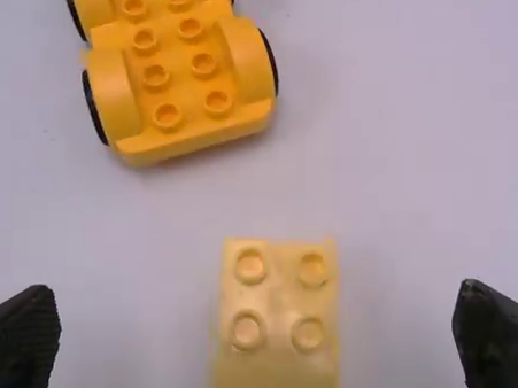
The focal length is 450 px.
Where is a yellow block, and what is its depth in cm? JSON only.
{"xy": [277, 369], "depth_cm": 10.8}
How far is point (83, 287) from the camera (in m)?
0.14
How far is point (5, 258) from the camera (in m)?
0.14
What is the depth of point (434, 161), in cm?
16.1
